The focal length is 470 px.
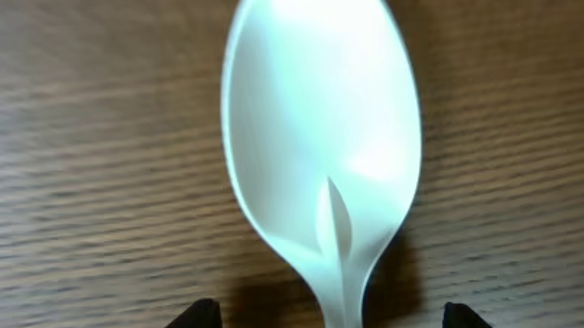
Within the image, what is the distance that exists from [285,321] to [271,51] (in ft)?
0.193

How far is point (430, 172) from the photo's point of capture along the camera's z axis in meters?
0.103

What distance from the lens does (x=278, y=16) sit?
89 millimetres

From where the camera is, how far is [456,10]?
10.0cm

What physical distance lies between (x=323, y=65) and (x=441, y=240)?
0.159 ft

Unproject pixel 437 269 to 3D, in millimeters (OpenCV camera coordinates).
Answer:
(33, 24, 106)

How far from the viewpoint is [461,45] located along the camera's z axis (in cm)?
10.1

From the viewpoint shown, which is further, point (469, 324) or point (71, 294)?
point (71, 294)

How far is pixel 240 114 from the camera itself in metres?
0.091

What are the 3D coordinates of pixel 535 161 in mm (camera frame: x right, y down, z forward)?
(56, -1, 104)

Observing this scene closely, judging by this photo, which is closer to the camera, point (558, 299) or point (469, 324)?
point (469, 324)

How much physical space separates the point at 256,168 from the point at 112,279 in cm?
4.1

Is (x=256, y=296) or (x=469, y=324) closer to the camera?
(x=469, y=324)

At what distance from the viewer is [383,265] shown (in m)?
0.105

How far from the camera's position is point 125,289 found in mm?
104

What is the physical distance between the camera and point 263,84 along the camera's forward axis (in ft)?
0.299

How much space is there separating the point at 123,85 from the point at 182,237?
0.034 m

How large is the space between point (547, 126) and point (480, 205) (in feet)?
0.079

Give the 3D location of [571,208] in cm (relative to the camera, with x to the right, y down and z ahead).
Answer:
(6.6, 1.1, 10.5)

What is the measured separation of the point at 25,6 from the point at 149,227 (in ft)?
0.169

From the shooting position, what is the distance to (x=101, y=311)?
0.344ft
